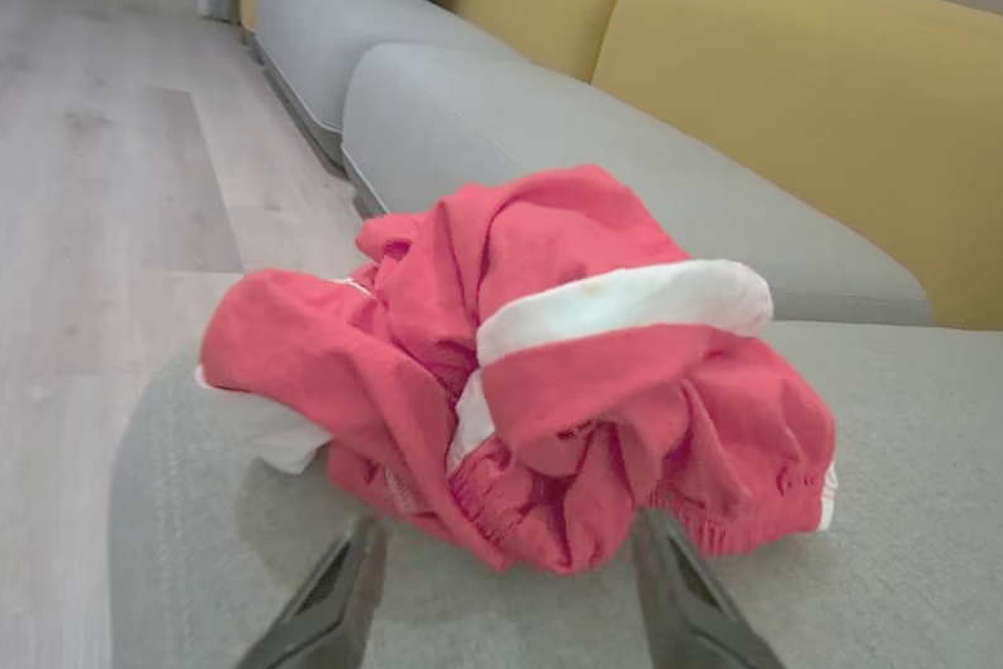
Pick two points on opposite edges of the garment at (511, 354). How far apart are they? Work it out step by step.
Physical size ~ 12.8 cm
Opposite edges: (490, 189), (538, 566)
Size in pixels = sqrt((538 - 490)**2 + (566 - 189)**2) = 380 px
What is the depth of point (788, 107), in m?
1.113
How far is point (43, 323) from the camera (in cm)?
88.9
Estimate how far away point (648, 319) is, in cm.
18.2
